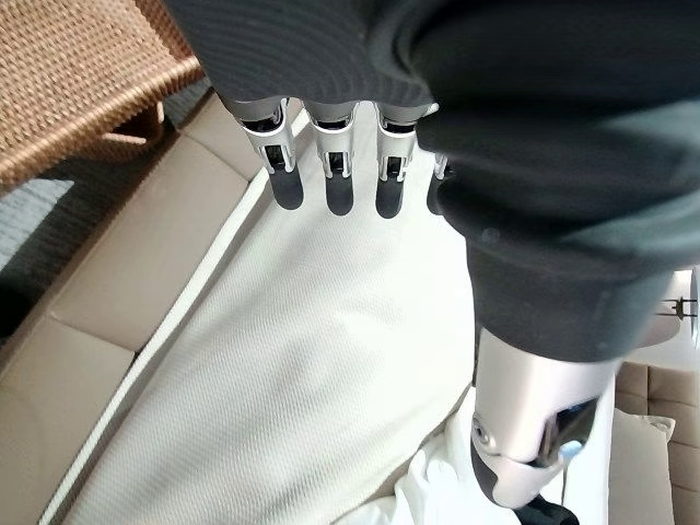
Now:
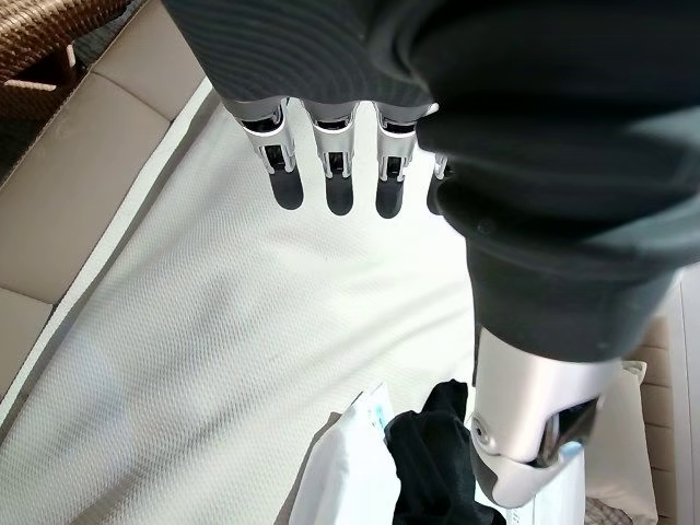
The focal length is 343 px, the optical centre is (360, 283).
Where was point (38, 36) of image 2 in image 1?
[144, 105]
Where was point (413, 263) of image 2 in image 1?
[470, 329]
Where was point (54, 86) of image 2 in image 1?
[143, 140]
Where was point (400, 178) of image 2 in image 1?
on the gripper
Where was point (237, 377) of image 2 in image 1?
[311, 448]
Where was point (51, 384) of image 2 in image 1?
[131, 435]
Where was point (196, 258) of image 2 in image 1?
[272, 320]
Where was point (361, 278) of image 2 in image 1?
[424, 348]
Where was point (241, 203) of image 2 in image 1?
[315, 269]
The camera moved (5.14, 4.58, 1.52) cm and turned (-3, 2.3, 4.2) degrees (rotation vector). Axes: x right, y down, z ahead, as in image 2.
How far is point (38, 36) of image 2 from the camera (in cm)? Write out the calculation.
In image 1: (144, 105)
Lens distortion: too large to triangulate
Estimated depth ≈ 29.1 cm
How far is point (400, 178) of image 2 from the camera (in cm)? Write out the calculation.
In image 1: it moves with the camera, so can't triangulate
Estimated depth ≈ 15.9 cm
